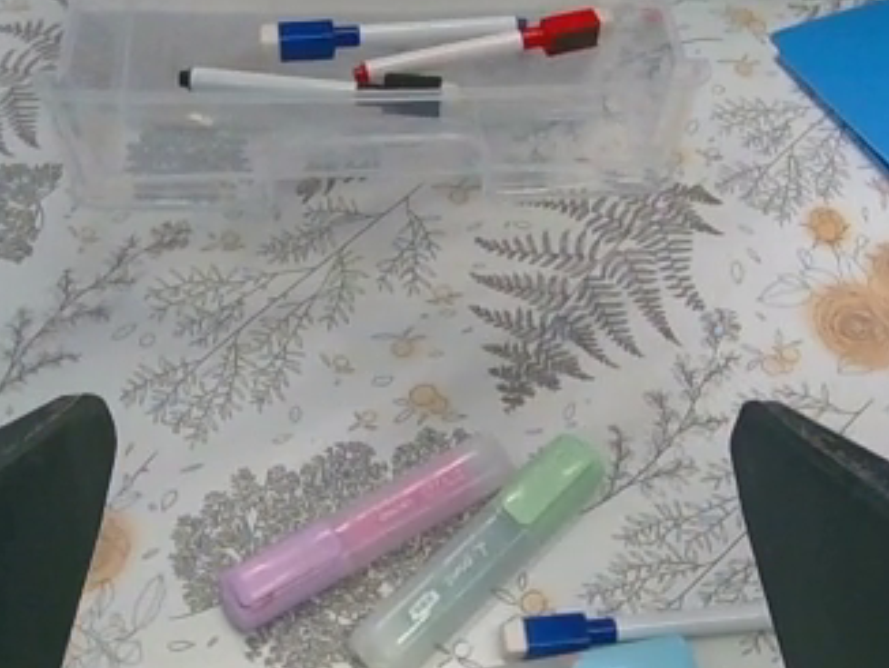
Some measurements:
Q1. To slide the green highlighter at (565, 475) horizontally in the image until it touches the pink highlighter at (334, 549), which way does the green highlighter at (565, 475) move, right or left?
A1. Left.

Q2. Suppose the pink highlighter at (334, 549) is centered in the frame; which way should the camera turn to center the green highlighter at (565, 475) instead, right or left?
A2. Right.

